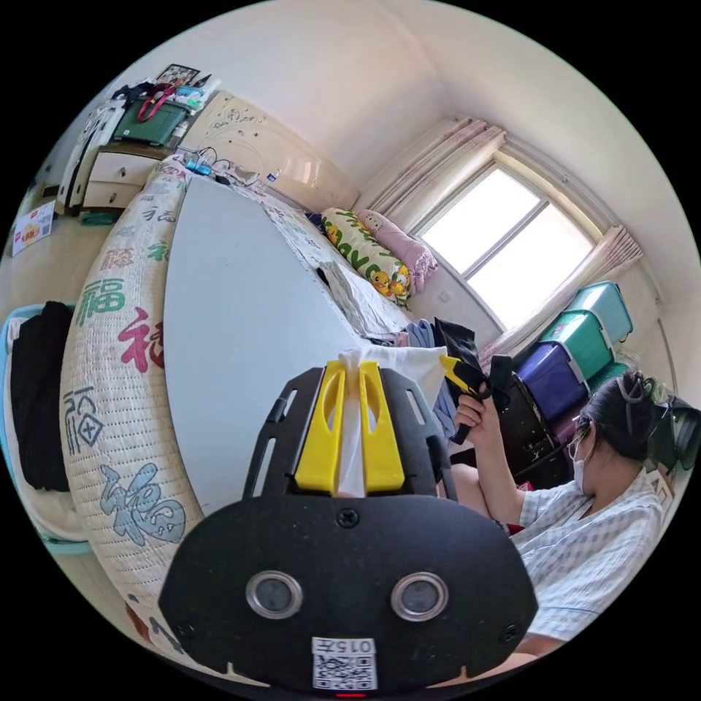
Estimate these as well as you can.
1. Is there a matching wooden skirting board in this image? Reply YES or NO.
NO
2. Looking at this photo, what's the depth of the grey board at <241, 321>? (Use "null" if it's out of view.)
311 mm.
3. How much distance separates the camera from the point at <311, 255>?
It's 865 mm away.
